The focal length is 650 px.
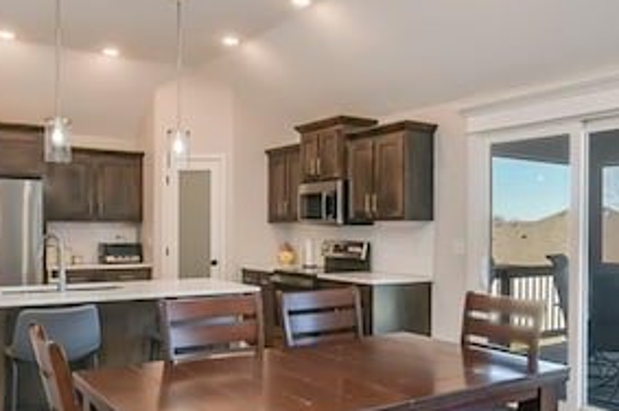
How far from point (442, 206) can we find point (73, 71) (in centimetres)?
448

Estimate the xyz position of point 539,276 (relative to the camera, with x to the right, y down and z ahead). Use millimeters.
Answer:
(1728, 533, 4656)

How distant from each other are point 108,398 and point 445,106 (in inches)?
156

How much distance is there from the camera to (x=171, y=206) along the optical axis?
7.84 meters

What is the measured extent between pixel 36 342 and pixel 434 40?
3627 mm

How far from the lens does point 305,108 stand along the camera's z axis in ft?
22.5

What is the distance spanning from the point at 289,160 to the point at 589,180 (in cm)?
363

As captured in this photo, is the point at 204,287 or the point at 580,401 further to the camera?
the point at 204,287

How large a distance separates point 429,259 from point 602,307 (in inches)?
66.4

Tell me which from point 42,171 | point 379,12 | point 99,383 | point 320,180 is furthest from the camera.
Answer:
point 42,171

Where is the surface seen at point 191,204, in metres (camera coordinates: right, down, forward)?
(-1.35, 0.00, 7.90)

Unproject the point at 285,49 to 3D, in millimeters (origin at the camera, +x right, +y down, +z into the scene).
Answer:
(-192, -1467, 6251)

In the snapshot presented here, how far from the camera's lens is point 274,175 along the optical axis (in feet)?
24.5

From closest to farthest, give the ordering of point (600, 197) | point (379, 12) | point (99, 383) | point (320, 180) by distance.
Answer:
1. point (99, 383)
2. point (600, 197)
3. point (379, 12)
4. point (320, 180)

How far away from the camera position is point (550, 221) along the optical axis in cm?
454

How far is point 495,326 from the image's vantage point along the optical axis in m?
2.78

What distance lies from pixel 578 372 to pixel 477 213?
1.45 m

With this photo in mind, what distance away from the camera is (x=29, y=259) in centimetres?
657

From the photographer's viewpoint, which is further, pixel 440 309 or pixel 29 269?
pixel 29 269

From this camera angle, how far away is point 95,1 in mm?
5571

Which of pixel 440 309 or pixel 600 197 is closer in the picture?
pixel 600 197

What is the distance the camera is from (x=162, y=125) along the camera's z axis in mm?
7991

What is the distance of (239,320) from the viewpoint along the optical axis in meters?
2.91
